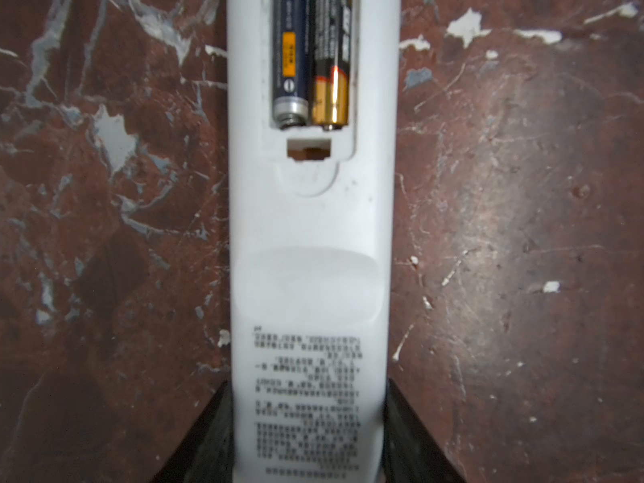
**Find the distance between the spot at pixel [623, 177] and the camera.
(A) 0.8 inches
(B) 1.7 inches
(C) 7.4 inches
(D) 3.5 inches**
(D)

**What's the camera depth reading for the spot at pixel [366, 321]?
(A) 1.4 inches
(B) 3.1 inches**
(B)

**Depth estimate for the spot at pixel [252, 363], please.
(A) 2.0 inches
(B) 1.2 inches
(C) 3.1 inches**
(C)

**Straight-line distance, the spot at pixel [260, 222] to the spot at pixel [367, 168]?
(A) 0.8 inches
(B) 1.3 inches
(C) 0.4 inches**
(B)

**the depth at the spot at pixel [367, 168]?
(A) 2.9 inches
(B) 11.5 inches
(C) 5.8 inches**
(A)

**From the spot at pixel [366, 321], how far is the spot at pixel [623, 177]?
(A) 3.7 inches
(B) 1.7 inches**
(A)

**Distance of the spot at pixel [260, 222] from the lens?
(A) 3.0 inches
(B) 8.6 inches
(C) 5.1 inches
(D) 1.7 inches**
(A)

